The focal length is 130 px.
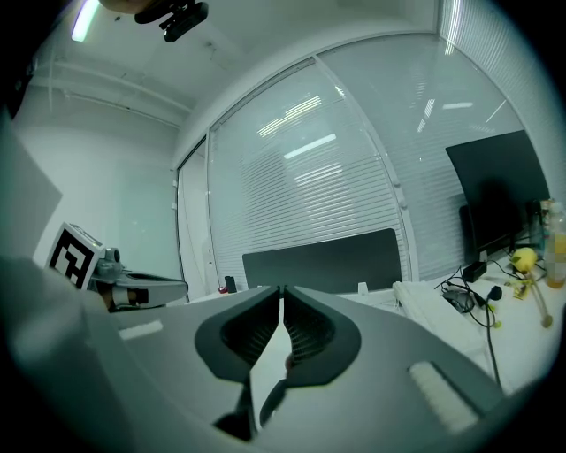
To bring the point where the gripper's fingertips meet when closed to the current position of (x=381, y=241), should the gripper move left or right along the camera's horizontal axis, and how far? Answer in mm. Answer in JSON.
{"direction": "right", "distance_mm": 377}

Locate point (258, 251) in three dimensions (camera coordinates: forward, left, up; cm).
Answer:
(75.5, 14.2, -16.9)

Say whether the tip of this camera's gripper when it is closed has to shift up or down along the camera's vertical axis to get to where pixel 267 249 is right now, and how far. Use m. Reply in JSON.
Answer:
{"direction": "down", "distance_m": 0.099}

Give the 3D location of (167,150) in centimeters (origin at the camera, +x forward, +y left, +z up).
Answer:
(159.0, 185.9, 115.3)

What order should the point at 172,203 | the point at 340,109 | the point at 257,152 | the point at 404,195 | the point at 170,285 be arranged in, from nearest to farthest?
the point at 170,285, the point at 404,195, the point at 340,109, the point at 257,152, the point at 172,203

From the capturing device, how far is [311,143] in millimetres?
619

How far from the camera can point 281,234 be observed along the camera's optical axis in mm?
683

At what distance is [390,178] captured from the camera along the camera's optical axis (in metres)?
0.443

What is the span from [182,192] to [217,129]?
1.048 meters

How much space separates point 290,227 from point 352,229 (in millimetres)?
289

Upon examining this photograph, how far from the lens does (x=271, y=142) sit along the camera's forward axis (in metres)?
0.747

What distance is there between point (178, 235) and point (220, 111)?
1.563 meters

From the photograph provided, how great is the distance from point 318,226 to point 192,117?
2.400 meters

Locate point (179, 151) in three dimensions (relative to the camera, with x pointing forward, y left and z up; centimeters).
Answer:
(151.4, 149.5, 102.5)

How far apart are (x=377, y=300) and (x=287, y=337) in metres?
0.333

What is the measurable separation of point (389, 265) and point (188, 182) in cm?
209.9

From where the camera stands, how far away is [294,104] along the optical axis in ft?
2.219

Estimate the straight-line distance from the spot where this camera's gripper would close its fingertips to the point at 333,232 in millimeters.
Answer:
504

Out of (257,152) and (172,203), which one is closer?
(257,152)

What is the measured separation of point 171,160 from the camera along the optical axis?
162.7cm

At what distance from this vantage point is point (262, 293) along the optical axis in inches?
3.55

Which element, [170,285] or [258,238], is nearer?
[170,285]

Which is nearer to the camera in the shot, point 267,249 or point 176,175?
point 267,249

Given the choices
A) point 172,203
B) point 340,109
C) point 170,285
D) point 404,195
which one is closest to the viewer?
point 170,285

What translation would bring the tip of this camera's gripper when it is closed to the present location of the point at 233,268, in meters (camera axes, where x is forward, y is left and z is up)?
(0.751, 0.331, -0.263)

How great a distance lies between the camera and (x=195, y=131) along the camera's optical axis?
1309mm

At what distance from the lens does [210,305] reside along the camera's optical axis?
0.066 m
